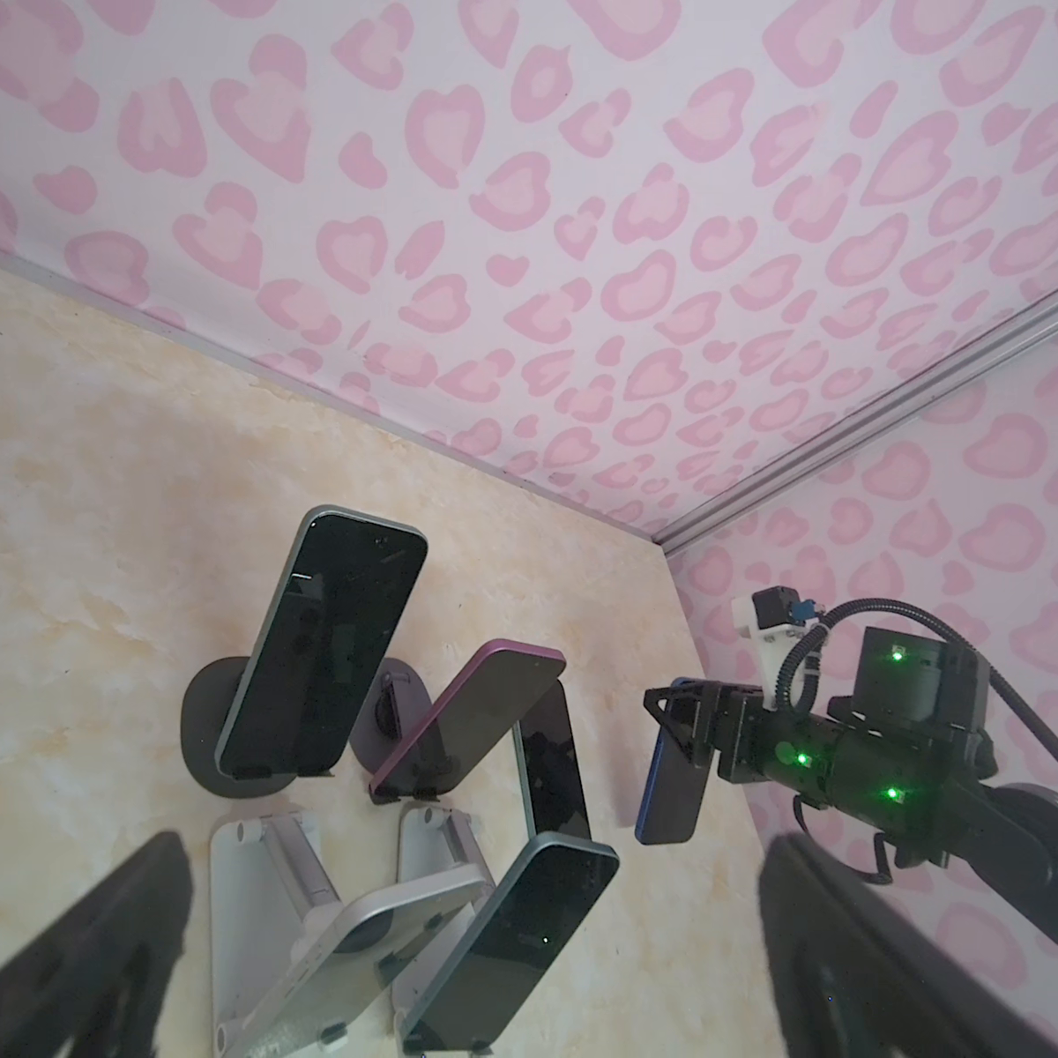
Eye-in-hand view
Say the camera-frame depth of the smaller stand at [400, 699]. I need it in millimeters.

That's 442 mm.

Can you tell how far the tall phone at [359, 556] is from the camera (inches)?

11.7 in, roughly.

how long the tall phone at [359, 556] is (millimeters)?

I make the tall phone at [359, 556] about 147 mm.

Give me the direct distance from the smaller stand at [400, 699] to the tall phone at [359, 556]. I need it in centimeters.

approx 18.1 cm

